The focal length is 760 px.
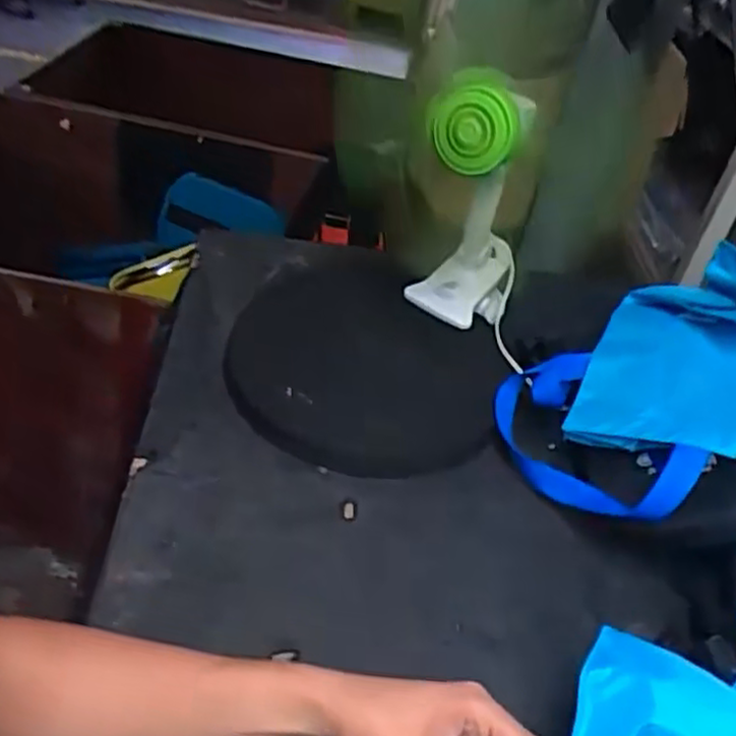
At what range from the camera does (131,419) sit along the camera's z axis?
3.736ft

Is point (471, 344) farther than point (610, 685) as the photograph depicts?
Yes

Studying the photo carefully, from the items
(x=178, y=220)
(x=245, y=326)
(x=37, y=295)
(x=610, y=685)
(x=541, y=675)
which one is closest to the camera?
(x=610, y=685)

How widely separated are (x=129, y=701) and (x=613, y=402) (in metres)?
0.47

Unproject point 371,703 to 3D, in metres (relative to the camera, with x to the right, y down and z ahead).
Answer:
(0.002, 0.176, 0.396)

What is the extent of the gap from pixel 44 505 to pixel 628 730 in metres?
1.09

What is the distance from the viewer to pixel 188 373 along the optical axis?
2.376 ft

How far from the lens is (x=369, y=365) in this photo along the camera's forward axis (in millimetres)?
743

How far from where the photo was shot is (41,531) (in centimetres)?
128.2

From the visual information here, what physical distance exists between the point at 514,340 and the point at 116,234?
103.3cm

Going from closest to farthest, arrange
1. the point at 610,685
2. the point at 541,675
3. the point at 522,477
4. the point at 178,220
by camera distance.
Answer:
the point at 610,685, the point at 541,675, the point at 522,477, the point at 178,220

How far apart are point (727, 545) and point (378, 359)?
1.135ft

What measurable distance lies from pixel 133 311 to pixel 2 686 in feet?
2.31

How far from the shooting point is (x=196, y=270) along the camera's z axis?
836 millimetres

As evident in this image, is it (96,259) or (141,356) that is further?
(96,259)

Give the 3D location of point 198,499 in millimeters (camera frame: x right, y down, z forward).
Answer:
(-138, 107, 615)

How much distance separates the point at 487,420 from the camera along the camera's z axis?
721 mm

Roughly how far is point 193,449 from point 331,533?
0.455 feet

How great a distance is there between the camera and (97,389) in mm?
1129

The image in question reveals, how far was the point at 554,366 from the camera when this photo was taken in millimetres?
722

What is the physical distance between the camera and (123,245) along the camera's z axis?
1560mm

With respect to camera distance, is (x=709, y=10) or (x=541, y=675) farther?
(x=709, y=10)

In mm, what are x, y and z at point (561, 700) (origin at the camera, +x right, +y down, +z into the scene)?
(136, 233, 530)
